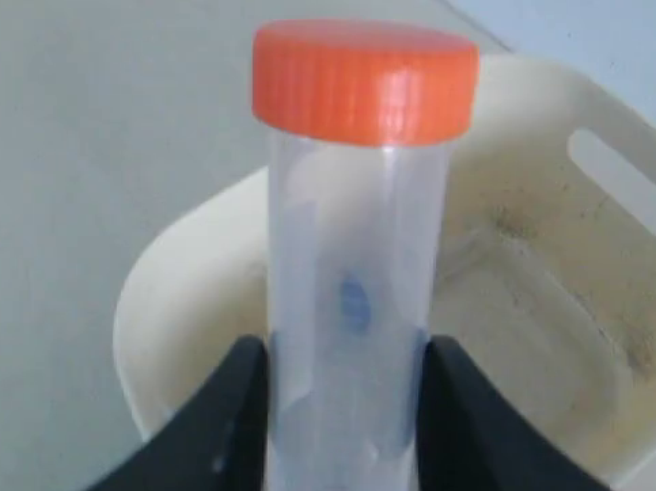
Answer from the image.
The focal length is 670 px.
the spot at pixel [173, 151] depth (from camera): 0.487m
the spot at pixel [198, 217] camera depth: 0.296m
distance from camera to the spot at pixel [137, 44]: 0.546m
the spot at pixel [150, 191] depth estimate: 0.471m
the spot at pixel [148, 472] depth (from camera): 0.078m
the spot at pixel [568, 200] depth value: 0.364m
